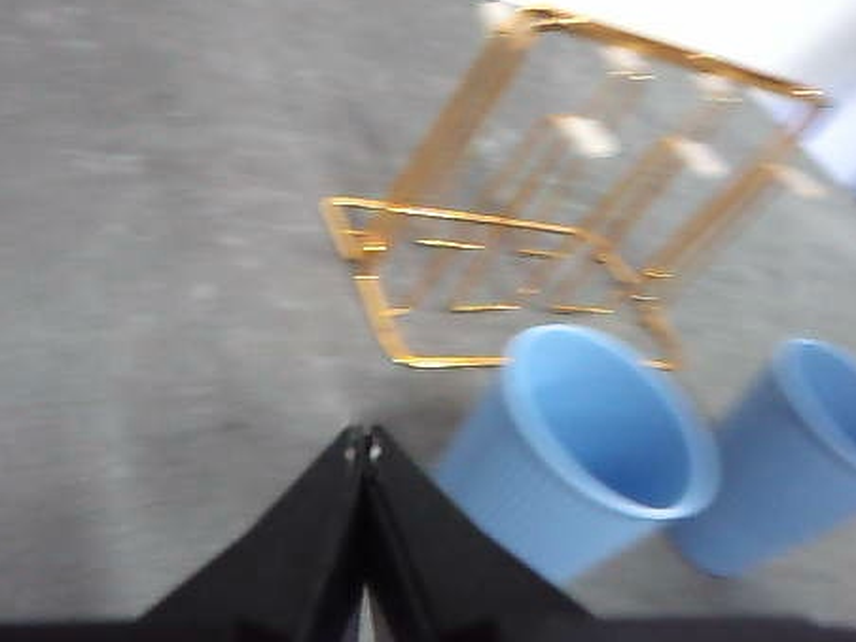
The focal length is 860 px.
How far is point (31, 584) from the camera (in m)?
0.283
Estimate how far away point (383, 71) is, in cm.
66.5
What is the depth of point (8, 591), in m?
0.278
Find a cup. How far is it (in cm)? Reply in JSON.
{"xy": [610, 451], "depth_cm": 34.6}
